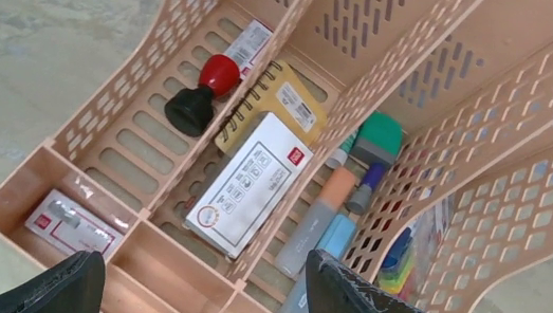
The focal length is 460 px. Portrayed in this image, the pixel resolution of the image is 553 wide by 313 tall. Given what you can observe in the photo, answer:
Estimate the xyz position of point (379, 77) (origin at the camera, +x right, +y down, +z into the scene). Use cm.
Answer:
(7.9, -6.1, 37.3)

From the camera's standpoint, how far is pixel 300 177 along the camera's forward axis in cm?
37.2

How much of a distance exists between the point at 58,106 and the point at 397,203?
1.003 feet

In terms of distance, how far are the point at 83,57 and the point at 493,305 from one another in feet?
1.541

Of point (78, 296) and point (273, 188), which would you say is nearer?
point (78, 296)

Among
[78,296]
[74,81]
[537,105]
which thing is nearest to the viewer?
[78,296]

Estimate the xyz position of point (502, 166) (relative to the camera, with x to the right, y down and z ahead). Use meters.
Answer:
(0.213, 0.010, 0.456)

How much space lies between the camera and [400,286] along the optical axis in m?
0.376

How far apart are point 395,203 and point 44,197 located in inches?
11.40

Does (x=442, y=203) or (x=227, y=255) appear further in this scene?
(x=442, y=203)

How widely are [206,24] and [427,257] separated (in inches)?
12.23

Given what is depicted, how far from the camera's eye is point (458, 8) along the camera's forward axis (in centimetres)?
28.2

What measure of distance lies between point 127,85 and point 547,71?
303 mm

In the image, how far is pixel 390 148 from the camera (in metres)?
0.462

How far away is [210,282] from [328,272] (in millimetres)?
214

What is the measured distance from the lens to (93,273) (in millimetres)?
127

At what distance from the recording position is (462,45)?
38.5 cm

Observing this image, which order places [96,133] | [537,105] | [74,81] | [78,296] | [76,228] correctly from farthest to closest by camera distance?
[74,81] → [96,133] → [76,228] → [537,105] → [78,296]

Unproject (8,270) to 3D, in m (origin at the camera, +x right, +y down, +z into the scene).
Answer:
(-0.207, 0.087, 0.325)

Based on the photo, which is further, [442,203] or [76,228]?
[442,203]

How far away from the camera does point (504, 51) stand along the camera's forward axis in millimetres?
369

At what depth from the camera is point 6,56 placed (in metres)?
0.386

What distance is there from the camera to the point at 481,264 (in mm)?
380
